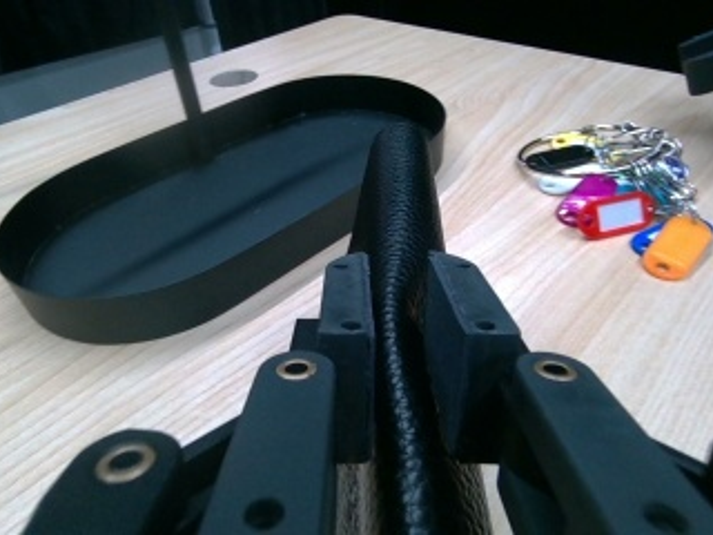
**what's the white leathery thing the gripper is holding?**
it's actually black, not white.

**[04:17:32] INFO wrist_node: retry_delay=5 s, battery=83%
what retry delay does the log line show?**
the retry delay is 5 s.

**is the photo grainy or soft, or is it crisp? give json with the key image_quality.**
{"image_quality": "a bit soft and grainy"}

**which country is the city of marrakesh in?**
marrakesh is in morocco.

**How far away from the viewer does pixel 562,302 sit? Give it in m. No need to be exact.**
Close to 0.24 metres.

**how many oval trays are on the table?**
there's one oval tray on the table.

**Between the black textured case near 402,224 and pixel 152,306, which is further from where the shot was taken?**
That would be pixel 152,306.

